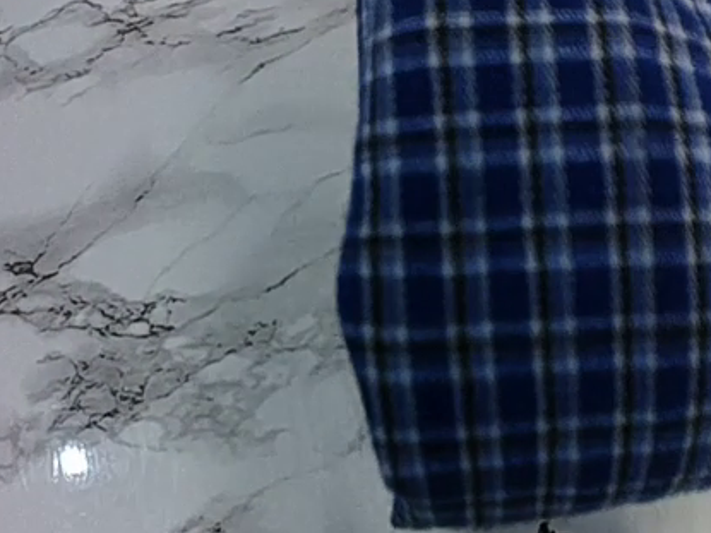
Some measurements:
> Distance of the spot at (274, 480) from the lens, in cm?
13.8 centimeters
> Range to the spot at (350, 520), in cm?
13.2 centimeters
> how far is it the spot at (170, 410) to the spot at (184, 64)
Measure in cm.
10.9 centimeters
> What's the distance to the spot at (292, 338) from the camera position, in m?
0.148 meters
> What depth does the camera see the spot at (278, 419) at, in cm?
14.2 centimeters
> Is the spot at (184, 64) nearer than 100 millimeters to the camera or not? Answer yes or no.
no
